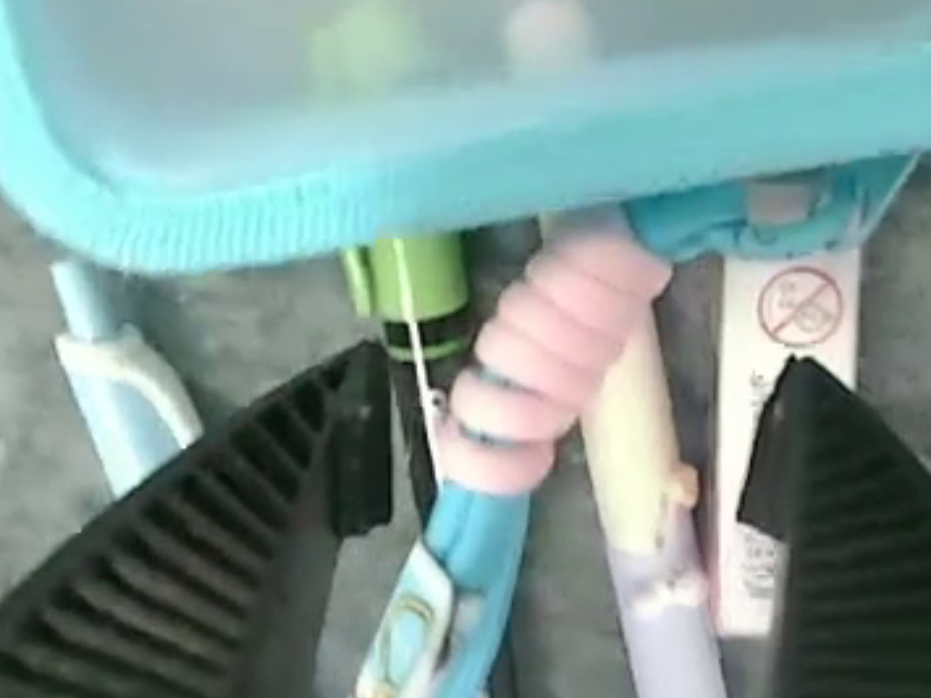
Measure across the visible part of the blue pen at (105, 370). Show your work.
Real size ~ 1.3 cm
Opposite edges: (71, 384), (157, 351)
Size in pixels = sqrt((157 - 71)**2 + (384 - 351)**2) = 92 px
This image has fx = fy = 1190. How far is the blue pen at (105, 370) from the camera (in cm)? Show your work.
Distance = focal length * real size / size in pixels = 1190 * 1.3 / 92 = 16.8 cm
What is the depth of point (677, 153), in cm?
13.0
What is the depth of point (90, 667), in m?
0.09
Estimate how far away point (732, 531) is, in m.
0.16
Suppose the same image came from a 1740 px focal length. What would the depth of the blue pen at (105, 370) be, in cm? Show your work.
Distance = focal length * real size / size in pixels = 1740 * 1.3 / 92 = 24.6 cm
